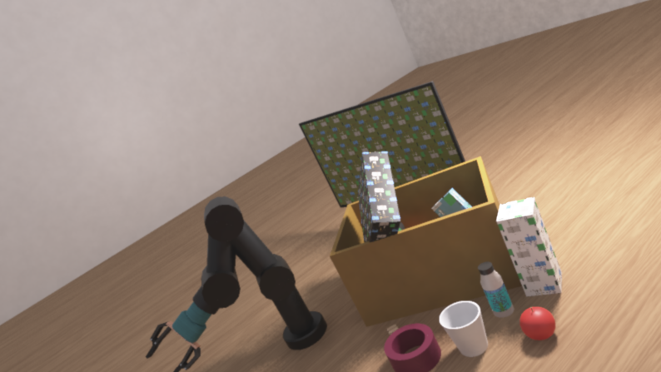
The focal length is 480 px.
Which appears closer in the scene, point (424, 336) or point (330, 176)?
point (424, 336)

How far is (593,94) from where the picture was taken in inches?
78.43

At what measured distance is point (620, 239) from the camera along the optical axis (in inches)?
43.59

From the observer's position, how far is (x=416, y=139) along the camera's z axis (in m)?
1.442

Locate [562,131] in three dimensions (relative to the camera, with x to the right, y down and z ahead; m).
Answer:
(0.846, -0.198, 1.792)

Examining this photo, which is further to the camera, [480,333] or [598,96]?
[598,96]

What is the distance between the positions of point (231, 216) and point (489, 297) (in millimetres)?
611

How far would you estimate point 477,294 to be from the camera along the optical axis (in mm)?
1140

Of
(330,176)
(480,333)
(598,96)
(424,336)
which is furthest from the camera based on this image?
(598,96)

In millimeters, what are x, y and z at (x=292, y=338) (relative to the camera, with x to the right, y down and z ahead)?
(-100, 402, 1273)

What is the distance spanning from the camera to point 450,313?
101.9cm

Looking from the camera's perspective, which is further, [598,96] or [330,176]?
[598,96]

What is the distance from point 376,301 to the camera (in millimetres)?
1199

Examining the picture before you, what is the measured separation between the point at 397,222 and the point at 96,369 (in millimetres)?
1332

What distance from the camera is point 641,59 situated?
2.108 m

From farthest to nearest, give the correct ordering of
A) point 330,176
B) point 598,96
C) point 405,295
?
1. point 598,96
2. point 330,176
3. point 405,295

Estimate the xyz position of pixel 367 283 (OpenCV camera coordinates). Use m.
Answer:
(0.090, 0.238, 1.183)

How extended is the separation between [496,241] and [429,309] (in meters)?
0.238

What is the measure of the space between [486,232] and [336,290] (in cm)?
55.9

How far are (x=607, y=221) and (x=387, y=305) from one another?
568mm

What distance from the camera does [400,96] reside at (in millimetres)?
1399

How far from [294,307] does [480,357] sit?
0.489 m

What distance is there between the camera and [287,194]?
271.6 centimetres
